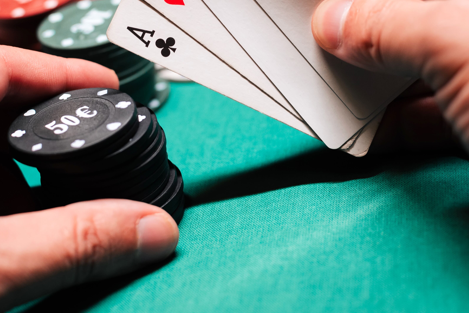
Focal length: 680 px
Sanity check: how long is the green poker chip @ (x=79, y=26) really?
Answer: 33 mm or so.
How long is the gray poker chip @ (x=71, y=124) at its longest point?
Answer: Somewhere around 34 mm.
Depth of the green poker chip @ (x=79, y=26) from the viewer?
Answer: Estimated at 251 mm.
